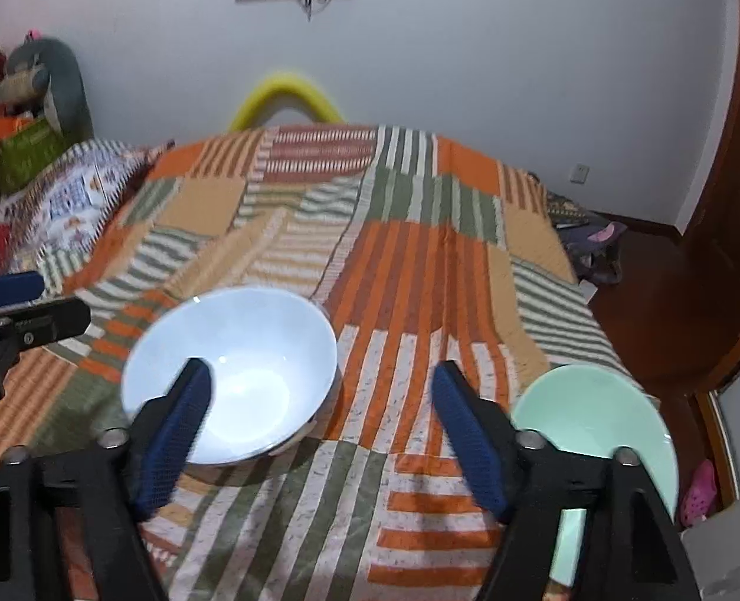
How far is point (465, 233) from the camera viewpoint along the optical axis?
0.44 m

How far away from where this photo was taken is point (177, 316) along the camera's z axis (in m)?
0.25

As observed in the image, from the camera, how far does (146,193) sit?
53.2 cm

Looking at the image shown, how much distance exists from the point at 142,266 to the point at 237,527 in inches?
14.12

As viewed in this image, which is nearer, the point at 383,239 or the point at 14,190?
the point at 383,239

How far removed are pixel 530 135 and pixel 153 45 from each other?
1.54 metres

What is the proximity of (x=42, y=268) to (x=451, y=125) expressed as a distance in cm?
135.9

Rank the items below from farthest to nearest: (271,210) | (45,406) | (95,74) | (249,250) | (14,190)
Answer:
1. (95,74)
2. (14,190)
3. (271,210)
4. (249,250)
5. (45,406)

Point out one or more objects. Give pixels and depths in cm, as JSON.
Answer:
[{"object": "pale green bowl", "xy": [595, 420], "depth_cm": 21.8}]

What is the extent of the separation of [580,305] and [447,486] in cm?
32.3

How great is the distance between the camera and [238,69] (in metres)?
1.07

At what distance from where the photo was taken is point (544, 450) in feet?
0.26

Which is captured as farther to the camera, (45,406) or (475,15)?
(475,15)

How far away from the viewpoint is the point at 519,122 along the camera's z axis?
124.4cm

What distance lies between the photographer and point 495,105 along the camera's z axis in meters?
1.20

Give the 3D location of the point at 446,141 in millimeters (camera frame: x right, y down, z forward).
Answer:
(141, -274, 590)

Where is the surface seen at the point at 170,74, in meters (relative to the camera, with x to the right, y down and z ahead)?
(-0.739, -0.867, 1.039)

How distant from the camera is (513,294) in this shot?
38.2 cm
